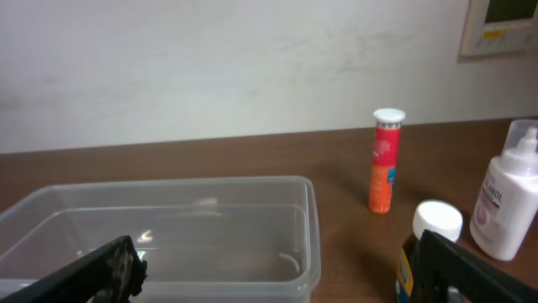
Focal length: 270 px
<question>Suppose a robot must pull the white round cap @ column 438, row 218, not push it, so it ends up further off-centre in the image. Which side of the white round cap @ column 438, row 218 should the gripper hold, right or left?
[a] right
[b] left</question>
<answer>[a] right</answer>
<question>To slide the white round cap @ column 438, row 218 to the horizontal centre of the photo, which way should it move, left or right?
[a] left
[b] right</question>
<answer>[a] left</answer>
